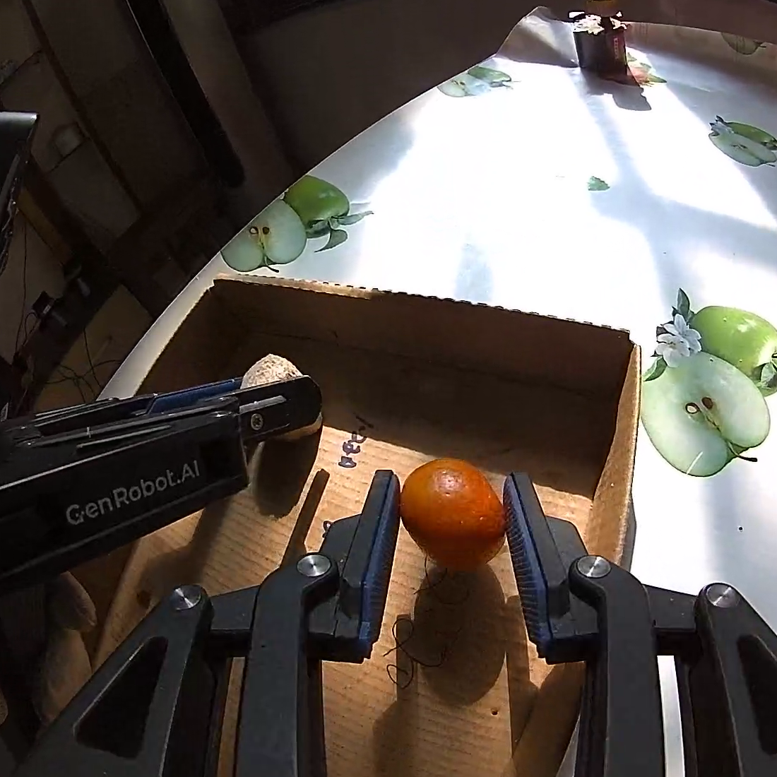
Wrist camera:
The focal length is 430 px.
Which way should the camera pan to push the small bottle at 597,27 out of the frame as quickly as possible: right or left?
Left
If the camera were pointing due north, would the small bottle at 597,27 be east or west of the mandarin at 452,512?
East
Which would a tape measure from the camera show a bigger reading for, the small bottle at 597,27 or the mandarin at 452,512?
The small bottle
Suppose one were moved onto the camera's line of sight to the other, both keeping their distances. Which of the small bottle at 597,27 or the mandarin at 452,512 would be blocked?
The small bottle
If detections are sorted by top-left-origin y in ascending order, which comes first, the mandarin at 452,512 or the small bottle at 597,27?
The small bottle
